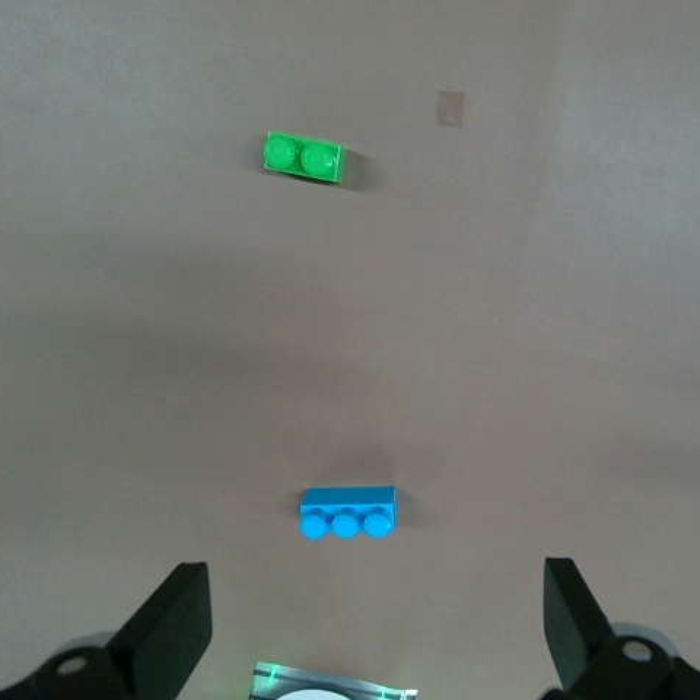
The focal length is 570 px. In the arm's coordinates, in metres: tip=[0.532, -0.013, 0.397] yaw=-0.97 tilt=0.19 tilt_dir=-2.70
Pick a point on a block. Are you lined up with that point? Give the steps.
Block: at (350, 511)
Spot straight below the gripper: (417, 307)
Error right in the picture: about -0.070 m
Error up in the picture: about -0.196 m
Picture right, in the arm's axes = (cos(yaw), sin(yaw)) = (cos(-0.97), sin(-0.97)) = (0.565, -0.825)
Picture up, in the arm's axes = (-sin(yaw), cos(yaw)) = (0.825, 0.565)
Move = error right * picture right + error up * picture up = -0.070 * (0.565, -0.825) + (-0.196) * (0.825, 0.565) = (-0.201, -0.053) m
Target = tip + move = (0.532, -0.013) + (-0.201, -0.053) = (0.331, -0.066) m
Length of the move = sqrt((-0.201)^2 + (-0.053)^2) = 0.208 m
Lined up (within 0.02 m)? 0.208 >= 0.02, so no
